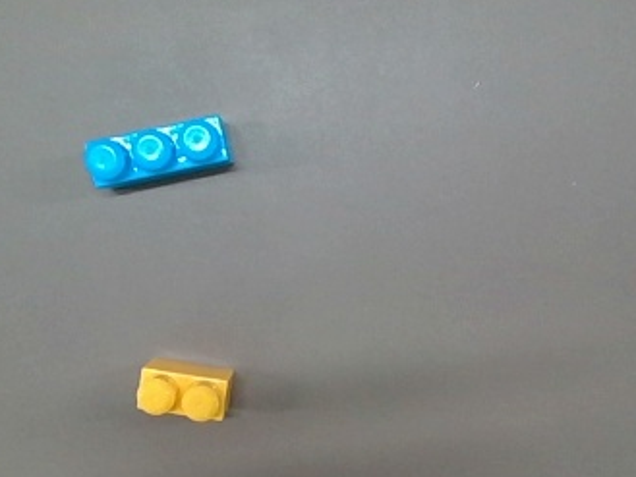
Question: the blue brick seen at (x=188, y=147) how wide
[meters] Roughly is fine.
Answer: 0.04 m

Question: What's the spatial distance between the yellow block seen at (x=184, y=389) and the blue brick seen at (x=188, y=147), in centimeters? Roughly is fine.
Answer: 17 cm

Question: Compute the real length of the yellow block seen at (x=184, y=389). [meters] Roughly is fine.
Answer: 0.06 m

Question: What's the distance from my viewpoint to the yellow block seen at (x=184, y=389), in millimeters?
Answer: 541 mm

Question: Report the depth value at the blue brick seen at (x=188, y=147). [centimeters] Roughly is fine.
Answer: 50 cm

